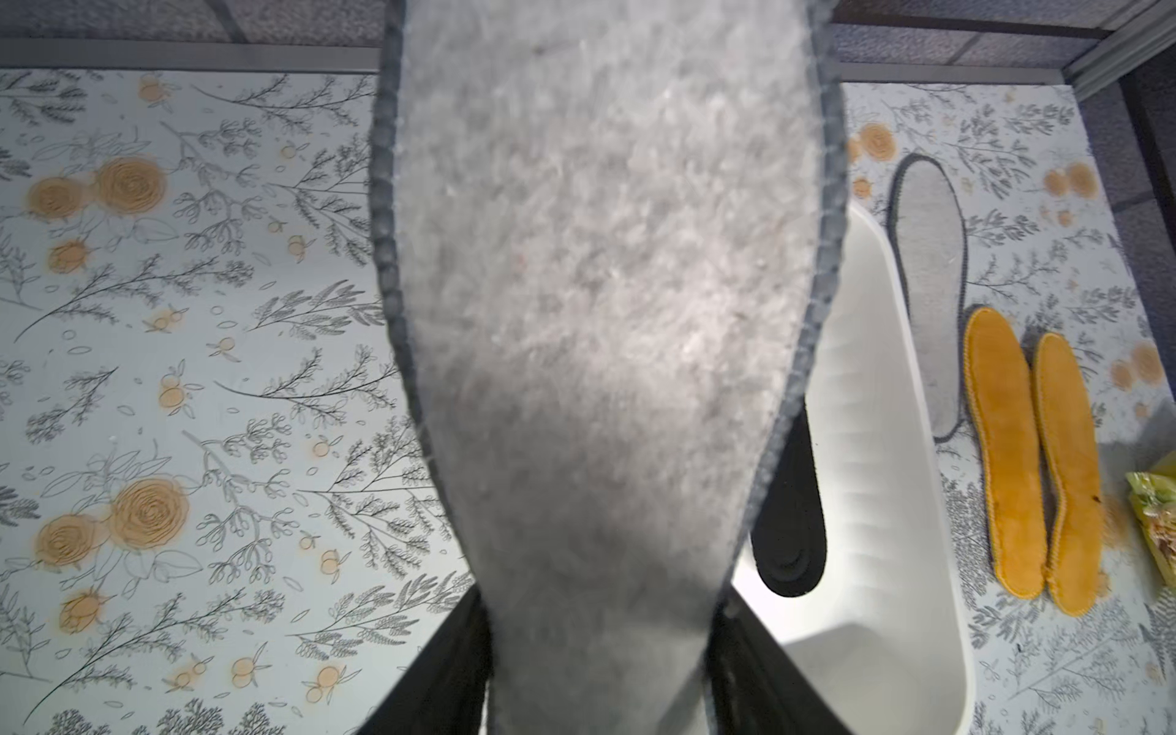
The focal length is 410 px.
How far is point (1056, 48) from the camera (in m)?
0.477
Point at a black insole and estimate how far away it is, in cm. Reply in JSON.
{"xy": [790, 524], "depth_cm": 30.6}
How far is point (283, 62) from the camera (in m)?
0.315
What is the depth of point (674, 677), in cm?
8.1
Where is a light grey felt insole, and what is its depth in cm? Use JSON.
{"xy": [928, 223], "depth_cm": 39.3}
